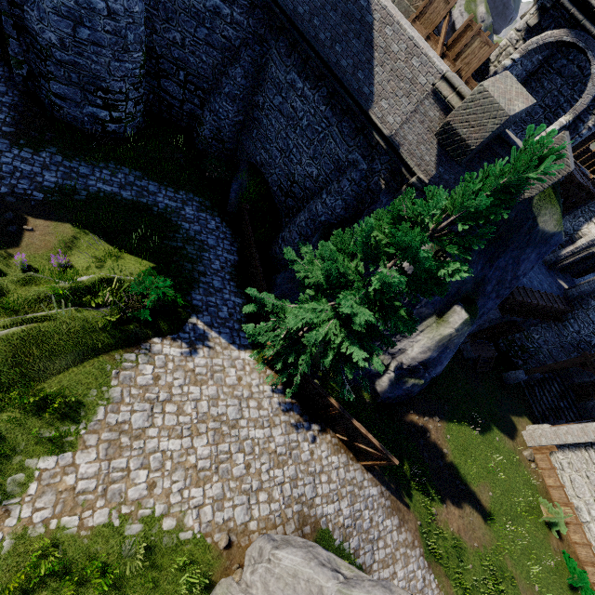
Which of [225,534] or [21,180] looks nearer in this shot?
[225,534]

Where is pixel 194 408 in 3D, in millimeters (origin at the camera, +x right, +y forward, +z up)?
(-3159, 9148, -3416)

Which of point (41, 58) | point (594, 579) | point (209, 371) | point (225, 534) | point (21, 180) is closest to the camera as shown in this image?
point (225, 534)

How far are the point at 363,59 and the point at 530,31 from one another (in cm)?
646

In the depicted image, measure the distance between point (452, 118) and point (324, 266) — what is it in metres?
6.47

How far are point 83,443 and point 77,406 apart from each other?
91 centimetres

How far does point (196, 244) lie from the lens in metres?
14.1

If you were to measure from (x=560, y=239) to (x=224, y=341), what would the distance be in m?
15.6

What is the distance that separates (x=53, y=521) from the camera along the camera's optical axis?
6402mm

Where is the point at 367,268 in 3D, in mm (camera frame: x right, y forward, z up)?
(3285, 13922, 1370)

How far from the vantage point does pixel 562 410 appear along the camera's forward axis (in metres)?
23.3

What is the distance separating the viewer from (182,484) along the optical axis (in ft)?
26.2

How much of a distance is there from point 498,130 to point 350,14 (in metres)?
6.96

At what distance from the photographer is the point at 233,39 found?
14.4 m

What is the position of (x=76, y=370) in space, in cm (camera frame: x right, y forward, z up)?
(-580, 782, -192)

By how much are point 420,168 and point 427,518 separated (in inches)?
623

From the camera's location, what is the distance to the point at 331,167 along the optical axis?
46.8ft

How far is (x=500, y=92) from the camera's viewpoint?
8.73 metres

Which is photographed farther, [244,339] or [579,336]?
[579,336]

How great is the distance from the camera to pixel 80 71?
12633 millimetres

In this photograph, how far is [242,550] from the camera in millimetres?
7969

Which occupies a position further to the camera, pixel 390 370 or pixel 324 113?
pixel 390 370

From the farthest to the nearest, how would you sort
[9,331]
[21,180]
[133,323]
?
[21,180], [133,323], [9,331]
